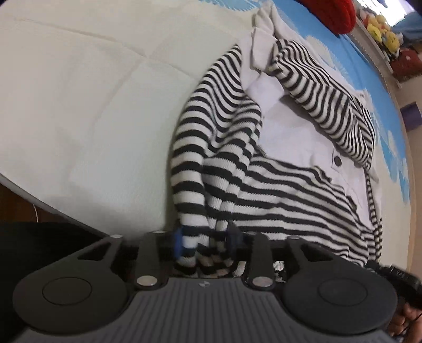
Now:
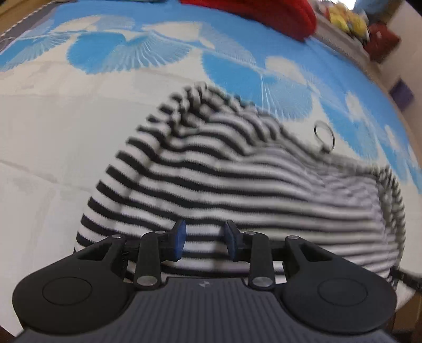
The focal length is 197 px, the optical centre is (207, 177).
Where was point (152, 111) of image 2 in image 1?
[226, 37]
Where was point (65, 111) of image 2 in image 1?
[153, 13]
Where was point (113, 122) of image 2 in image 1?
[197, 33]
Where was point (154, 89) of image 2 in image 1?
[227, 24]
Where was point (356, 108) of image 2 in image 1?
[367, 103]
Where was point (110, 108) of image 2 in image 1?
[194, 23]
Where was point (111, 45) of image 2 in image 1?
out of view
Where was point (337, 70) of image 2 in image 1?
[360, 70]
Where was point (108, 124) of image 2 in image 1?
[193, 32]
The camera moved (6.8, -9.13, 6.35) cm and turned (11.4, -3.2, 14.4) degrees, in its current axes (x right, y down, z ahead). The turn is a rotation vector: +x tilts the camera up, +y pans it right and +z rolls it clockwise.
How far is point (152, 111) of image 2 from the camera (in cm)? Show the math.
Same point in image 1: (226, 37)
Lens distortion: too large to triangulate
Depth by eye ≈ 24.1 cm
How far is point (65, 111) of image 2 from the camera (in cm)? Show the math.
Same point in image 1: (153, 13)
Lens distortion: too large to triangulate
Depth by eye ≈ 20.6 cm
